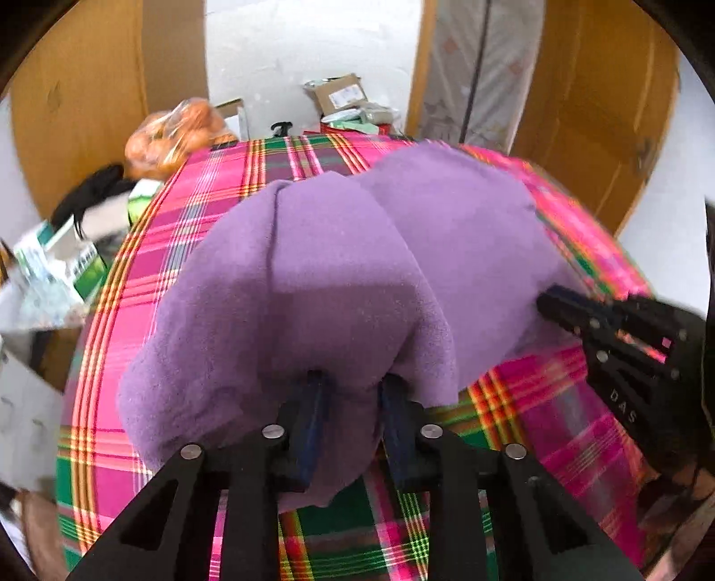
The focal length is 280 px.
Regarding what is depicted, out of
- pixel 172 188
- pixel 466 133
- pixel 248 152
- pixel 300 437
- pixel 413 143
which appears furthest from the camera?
pixel 466 133

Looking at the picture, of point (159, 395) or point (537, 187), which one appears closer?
point (159, 395)

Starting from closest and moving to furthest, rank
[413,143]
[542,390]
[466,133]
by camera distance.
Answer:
[542,390]
[413,143]
[466,133]

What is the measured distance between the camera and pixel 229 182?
30.3cm

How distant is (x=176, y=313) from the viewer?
10.0 cm

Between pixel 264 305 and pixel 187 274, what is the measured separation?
0.041 m

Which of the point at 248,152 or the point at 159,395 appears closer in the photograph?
the point at 159,395

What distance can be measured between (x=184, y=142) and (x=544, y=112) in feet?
5.680

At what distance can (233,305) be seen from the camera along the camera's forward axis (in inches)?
3.98

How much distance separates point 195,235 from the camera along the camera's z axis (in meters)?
0.231

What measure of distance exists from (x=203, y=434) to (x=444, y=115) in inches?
70.40

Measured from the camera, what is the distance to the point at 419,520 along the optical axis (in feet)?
0.355

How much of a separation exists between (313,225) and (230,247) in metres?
0.040

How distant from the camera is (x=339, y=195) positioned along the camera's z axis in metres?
0.143

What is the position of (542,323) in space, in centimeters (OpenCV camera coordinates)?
(13.4, 1.2, 16.4)

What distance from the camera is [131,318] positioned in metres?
0.168

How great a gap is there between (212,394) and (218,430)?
16mm

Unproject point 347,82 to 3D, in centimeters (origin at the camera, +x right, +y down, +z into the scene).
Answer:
(-3.3, -92.7, 85.9)

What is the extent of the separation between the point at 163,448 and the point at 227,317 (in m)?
0.065

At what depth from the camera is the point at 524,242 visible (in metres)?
0.172

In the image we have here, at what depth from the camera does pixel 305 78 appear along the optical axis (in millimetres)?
907

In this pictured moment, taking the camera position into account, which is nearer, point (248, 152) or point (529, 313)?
point (529, 313)

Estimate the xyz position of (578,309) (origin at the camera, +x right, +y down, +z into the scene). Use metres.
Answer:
(0.134, 0.001, 0.127)
